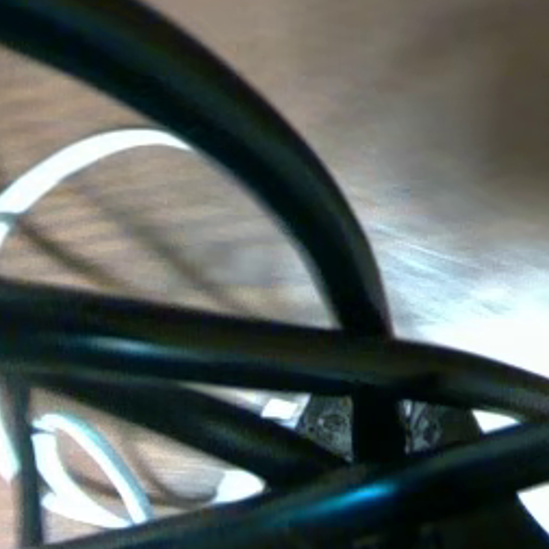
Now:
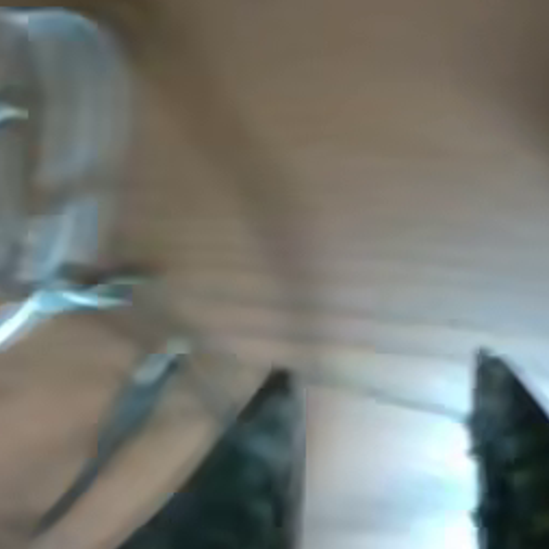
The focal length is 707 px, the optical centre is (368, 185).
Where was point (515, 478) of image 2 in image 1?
on the gripper
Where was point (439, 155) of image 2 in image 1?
[90, 118]
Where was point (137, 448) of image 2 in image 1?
out of view
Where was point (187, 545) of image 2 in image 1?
on the gripper
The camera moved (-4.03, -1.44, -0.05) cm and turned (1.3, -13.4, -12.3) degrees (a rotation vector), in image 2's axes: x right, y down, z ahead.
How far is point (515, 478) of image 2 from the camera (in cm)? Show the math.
Same point in image 1: it moves with the camera, so can't triangulate
Depth by eye ≈ 7.3 cm
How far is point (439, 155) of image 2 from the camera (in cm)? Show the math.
Same point in image 1: (90, 118)
Lens distortion: small
Without the rotation = (90, 118) rotated by (-1.3, 13.4, 12.3) degrees = (284, 100)
Disparity in x = 284 − 439 = -155 px
Pixels from centre = 284 − 368 = -84 px
Depth = (focal length × move right − pixels from centre × move ahead) / disparity = (707 × (-4.03) − (-84) × (-0.05)) / (-155) = (-2849.21 − 4.2) / (-155) = -2853.41 / (-155) = 18.4 cm
